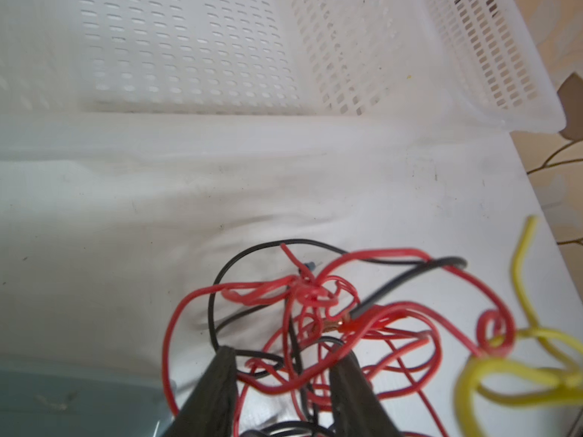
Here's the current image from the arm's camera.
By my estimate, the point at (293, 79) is 25.4 cm from the camera.
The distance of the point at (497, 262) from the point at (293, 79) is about 35.3 cm.
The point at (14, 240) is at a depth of 13.2 cm.
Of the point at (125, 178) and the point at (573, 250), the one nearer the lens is the point at (125, 178).
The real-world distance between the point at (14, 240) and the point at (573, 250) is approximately 77.6 cm.
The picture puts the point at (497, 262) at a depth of 35.4 cm.
